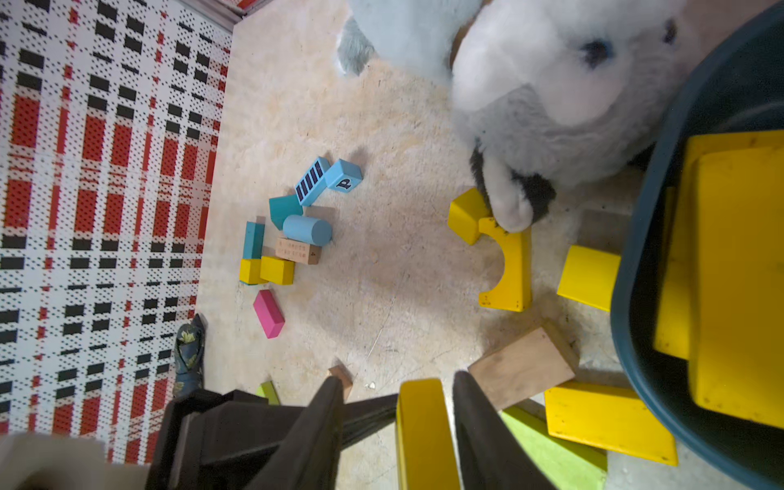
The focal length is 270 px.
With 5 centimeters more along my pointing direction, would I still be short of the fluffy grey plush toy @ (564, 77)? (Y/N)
Y
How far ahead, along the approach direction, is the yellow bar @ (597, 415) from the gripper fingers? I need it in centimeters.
approx. 3.9 centimeters
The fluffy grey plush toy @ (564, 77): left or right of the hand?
right
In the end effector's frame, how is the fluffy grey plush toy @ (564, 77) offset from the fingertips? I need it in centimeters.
right: 7.2 centimeters; up: 9.4 centimeters; forward: 7.2 centimeters
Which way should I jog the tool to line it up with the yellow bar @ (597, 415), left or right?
right
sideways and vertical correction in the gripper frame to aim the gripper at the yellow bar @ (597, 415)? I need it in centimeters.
right: 11.7 centimeters; down: 6.8 centimeters
